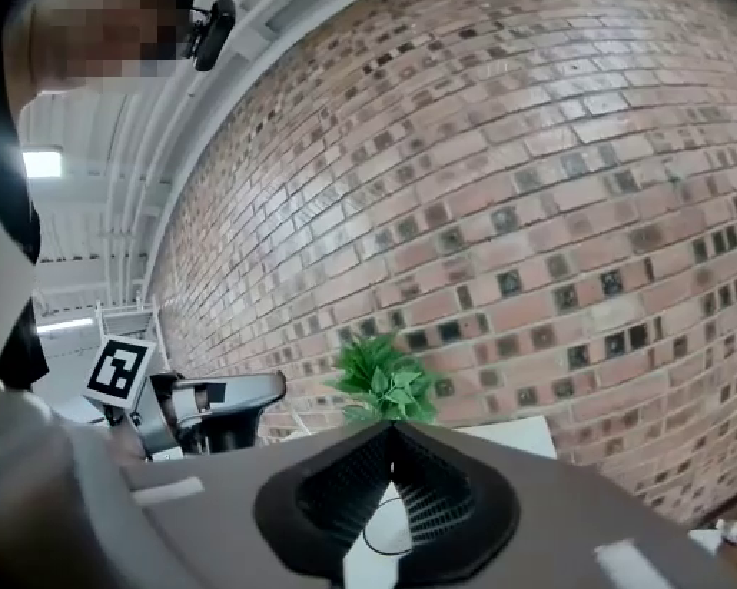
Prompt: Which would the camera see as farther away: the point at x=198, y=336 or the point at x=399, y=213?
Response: The point at x=198, y=336

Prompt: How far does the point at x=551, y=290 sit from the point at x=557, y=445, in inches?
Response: 13.6 inches

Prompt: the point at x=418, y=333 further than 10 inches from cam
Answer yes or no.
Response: Yes

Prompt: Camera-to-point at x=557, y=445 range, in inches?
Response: 11.8 inches

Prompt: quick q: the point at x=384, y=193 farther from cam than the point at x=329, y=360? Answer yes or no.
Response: No

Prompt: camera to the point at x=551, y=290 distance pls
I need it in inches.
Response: 12.7 inches

